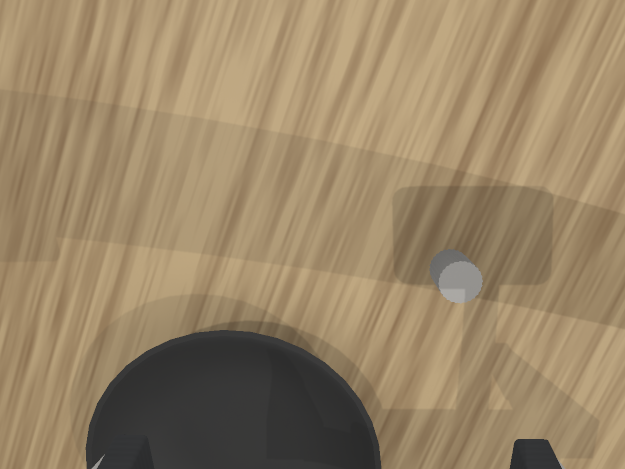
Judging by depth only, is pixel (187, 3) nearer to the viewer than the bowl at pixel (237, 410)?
Yes.
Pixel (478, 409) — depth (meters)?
0.272m.
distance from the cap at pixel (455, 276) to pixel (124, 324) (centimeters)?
17.8cm.
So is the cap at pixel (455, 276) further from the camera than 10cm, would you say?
Yes.
